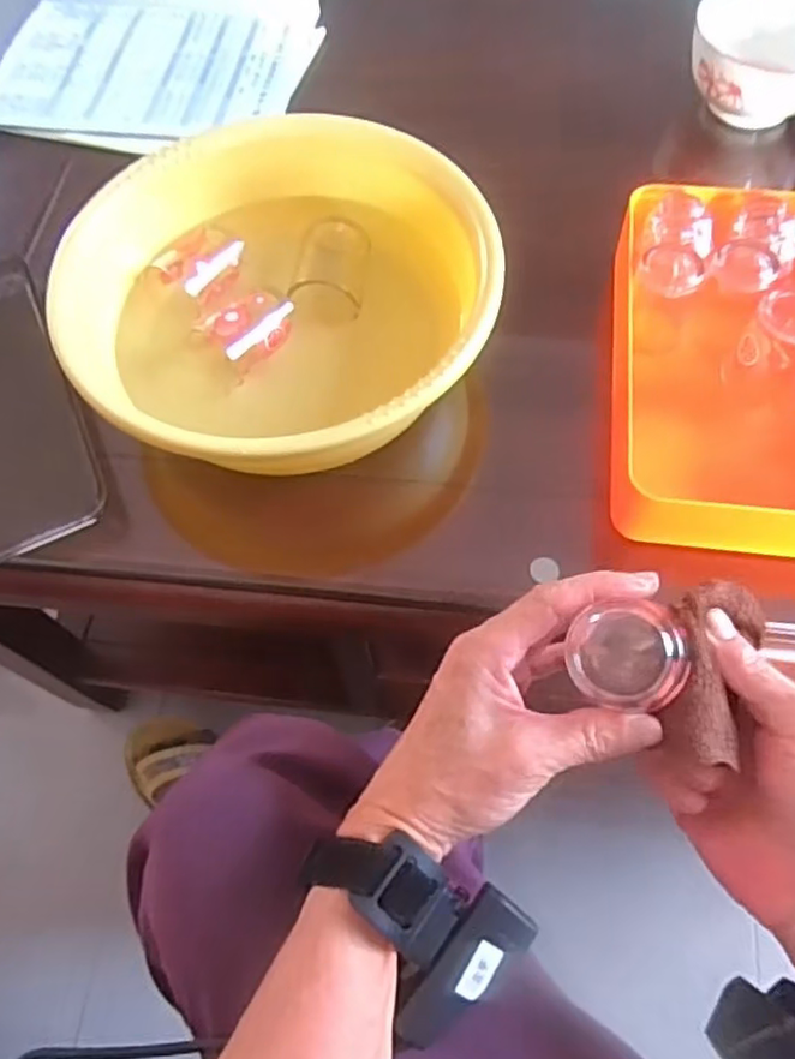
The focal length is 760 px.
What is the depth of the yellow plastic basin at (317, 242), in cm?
54.0
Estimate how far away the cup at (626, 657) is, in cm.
35.1
